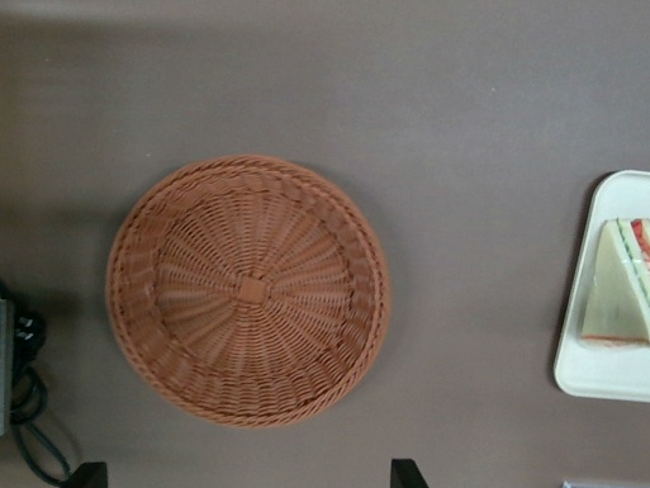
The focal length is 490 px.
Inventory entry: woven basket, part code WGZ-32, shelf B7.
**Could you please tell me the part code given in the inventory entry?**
The part code is WGZ-32.

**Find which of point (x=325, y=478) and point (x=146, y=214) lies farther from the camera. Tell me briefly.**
Looks like point (x=325, y=478).

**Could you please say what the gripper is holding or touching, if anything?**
The gripper is not holding anything.

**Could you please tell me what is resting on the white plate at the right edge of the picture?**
A sandwich wedge

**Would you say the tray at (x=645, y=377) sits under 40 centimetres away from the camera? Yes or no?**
no

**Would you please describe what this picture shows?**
A round brown woven basket sits on a grey-brown surface, with a sandwich on a white tray at the right and a black cable at the lower left.

